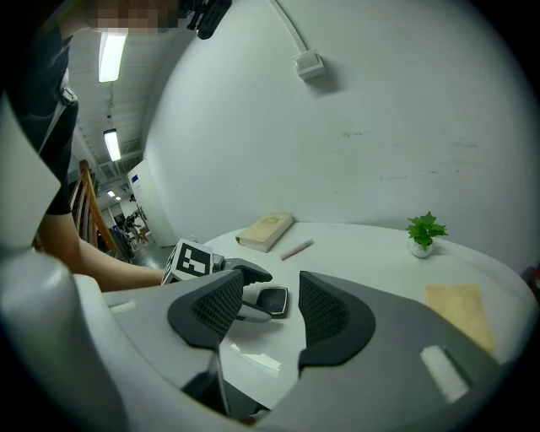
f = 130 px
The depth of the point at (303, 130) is 40.0 cm.
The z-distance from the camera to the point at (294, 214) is 57.5 cm.
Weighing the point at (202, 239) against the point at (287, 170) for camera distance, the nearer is the point at (287, 170).
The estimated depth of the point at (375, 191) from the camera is 35.2 cm.
